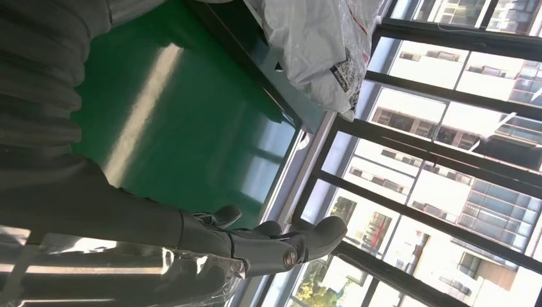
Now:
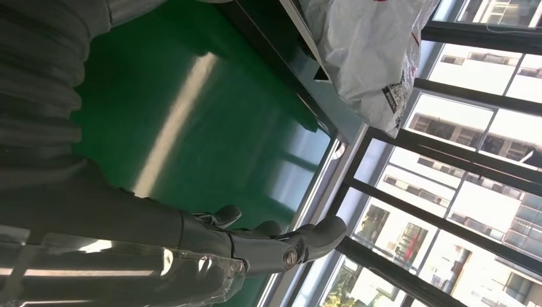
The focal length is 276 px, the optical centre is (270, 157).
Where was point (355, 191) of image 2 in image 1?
[323, 183]
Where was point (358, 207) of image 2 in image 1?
[326, 198]
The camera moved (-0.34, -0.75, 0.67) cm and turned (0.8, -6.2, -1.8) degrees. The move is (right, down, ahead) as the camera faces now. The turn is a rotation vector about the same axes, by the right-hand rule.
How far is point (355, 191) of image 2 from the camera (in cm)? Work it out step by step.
Same point in image 1: (323, 183)
Lens distortion: small
Without the rotation = (323, 183) rotated by (-0.8, 6.2, 1.8) degrees = (354, 190)
Disparity in x = 354 - 355 = -1 px, too small to triangulate
Depth ≈ 230.5 cm
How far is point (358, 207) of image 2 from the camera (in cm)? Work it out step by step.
Same point in image 1: (326, 198)
Lens distortion: small
Without the rotation = (326, 198) rotated by (-0.8, 6.2, 1.8) degrees = (357, 205)
Disparity in y = 205 - 207 = -2 px, too small to triangulate
Depth ≈ 229.3 cm
